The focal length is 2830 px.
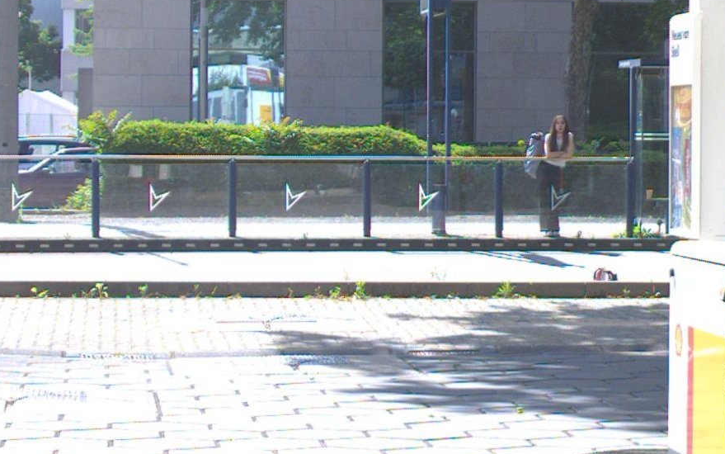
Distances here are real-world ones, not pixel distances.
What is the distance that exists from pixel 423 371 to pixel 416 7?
186 ft

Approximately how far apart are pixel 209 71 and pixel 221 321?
52561 millimetres

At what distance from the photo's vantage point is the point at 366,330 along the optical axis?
20995mm

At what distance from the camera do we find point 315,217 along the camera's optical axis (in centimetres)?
4390

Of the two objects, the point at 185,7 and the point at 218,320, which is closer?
the point at 218,320

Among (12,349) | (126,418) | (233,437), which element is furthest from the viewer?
(12,349)

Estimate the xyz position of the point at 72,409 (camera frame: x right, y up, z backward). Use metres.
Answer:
(-1.52, -0.96, -15.02)

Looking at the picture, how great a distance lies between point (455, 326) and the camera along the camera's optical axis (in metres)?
21.3

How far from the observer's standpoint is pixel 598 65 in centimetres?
6262

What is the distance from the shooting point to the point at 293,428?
47.4ft

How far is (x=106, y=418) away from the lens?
14.8m

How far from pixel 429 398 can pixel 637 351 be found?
3997mm

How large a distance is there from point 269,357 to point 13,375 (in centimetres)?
259

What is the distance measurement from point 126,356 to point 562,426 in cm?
552

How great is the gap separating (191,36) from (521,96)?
28.8 feet

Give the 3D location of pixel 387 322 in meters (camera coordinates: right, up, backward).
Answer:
(0.19, -0.73, -21.82)

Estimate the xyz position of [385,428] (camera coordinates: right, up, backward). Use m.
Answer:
(0.11, -1.01, -14.24)

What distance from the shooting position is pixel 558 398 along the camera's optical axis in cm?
1630

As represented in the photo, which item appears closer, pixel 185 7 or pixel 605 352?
pixel 605 352

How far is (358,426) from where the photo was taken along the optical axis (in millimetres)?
14570

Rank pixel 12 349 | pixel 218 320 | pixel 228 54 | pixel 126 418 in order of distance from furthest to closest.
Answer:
pixel 228 54
pixel 218 320
pixel 12 349
pixel 126 418

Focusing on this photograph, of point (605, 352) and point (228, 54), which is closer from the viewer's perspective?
point (605, 352)

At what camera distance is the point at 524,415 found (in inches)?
599
